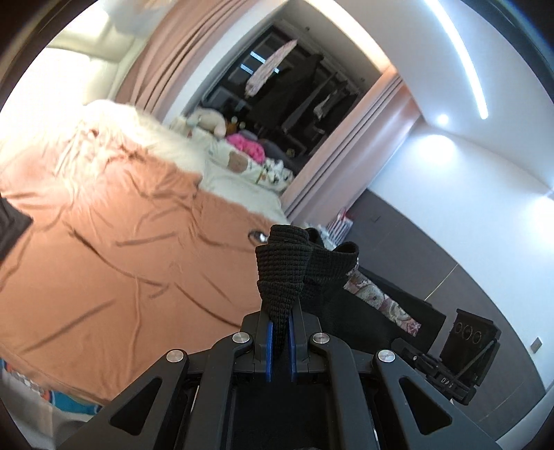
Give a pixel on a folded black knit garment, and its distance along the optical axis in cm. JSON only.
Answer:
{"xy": [287, 270], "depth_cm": 10.5}

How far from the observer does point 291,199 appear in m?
1.928

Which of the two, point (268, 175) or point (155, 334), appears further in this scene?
point (268, 175)

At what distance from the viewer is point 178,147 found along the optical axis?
3.528ft

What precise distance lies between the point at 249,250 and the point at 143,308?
576mm

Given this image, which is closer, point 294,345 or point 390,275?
point 294,345

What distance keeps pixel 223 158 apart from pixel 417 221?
176.3 cm

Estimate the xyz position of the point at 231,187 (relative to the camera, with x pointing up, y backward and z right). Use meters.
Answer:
(0.366, -1.404, -0.325)

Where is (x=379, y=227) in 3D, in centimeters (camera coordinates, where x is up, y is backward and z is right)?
(12.9, -189.2, 97.2)

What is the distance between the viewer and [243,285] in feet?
2.427

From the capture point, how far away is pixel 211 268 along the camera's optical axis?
2.279 feet

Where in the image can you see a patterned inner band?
[381,305]

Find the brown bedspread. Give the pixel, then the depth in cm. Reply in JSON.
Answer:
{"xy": [104, 263], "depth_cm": 38.3}

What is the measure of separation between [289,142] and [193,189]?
6.334 ft

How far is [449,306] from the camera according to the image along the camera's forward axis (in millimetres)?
1145

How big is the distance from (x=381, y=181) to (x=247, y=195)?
58.15 inches

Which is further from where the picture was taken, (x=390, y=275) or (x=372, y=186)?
(x=372, y=186)

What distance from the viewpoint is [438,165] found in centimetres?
155.1

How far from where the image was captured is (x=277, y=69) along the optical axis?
1.624 metres

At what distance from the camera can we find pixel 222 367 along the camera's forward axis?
6.2cm
